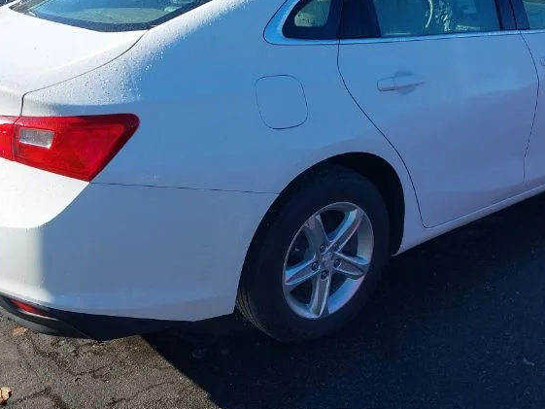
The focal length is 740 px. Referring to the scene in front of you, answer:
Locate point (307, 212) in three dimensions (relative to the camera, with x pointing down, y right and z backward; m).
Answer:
(0.03, 0.14, -2.90)

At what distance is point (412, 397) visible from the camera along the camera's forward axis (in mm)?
2962

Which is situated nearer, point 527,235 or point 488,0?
point 488,0

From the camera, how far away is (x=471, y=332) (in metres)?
3.40

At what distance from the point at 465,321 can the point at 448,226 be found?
0.46 meters

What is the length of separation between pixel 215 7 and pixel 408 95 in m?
0.93

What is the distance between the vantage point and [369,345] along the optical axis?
3302mm

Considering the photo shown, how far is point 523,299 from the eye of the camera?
3679 mm

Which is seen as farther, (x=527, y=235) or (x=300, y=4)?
(x=527, y=235)

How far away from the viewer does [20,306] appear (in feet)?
8.39

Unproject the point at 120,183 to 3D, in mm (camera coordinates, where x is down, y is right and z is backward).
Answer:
(-69, -489, -2395)

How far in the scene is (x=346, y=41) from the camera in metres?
3.02

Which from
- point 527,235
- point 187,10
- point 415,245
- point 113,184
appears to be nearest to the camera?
point 113,184

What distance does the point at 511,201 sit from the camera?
3.95 metres

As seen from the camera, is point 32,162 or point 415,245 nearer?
point 32,162

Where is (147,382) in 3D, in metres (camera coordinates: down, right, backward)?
(0.71, -0.51, -3.03)

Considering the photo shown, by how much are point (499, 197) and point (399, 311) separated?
0.82 m

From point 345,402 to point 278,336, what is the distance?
1.25 feet

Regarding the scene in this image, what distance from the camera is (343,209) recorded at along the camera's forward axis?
3.11 meters

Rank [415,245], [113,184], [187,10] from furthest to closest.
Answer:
[415,245]
[187,10]
[113,184]

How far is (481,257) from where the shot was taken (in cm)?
410

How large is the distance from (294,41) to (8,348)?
1.79 meters

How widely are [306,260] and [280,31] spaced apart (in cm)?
94
